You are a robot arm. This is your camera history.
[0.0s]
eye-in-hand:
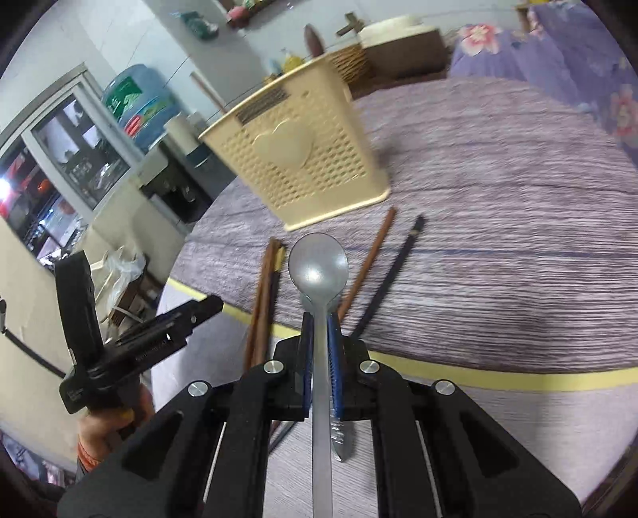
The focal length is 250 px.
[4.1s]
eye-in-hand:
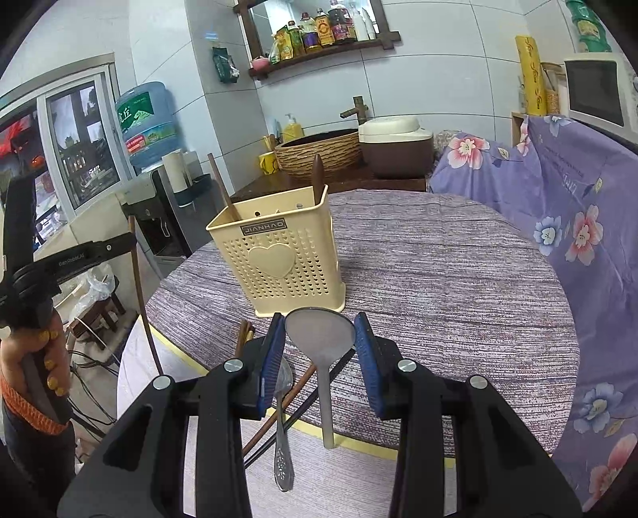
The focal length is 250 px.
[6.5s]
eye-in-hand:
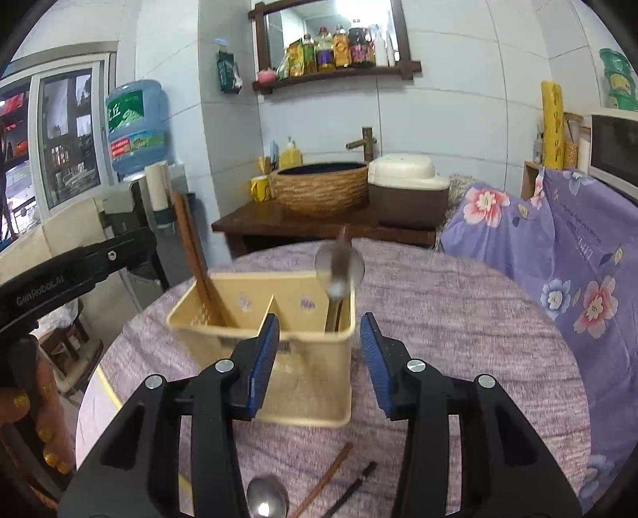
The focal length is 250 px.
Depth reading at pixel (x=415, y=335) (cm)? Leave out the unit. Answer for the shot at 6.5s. 31.6
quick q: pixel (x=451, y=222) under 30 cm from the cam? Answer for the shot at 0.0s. Yes.
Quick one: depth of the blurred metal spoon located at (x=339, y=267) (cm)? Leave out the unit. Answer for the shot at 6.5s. 16.6
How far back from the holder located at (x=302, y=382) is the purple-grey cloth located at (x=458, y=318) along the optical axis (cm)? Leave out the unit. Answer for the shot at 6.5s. 15.5
